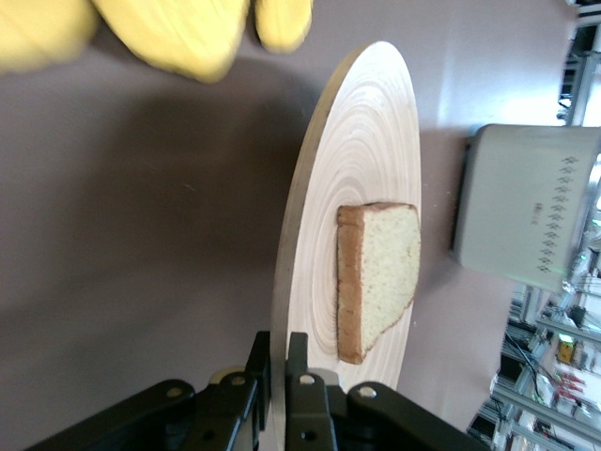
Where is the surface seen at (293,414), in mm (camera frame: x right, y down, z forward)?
(-3, 48, 94)

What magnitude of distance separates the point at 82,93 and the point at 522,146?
549 millimetres

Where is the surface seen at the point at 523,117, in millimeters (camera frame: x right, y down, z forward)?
(495, -251, 812)

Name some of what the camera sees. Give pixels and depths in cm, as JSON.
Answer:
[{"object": "plate", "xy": [376, 140], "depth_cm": 25.7}, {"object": "toast", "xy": [380, 278], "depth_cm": 27.1}]

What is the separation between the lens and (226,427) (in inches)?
3.45

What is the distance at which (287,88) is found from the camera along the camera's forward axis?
28.1cm

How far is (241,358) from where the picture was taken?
309mm

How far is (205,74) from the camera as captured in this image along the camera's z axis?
21.6cm

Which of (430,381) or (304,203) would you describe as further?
(430,381)

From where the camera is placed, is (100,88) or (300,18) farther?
(300,18)

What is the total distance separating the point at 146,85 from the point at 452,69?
1.403ft

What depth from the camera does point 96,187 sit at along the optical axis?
196 millimetres

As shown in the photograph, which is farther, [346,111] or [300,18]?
[300,18]

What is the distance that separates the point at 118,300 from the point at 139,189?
0.224 feet

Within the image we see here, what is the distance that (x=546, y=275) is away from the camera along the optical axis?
537 mm

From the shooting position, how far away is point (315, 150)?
153 mm

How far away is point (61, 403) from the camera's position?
20.6cm

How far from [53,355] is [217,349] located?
0.114 meters
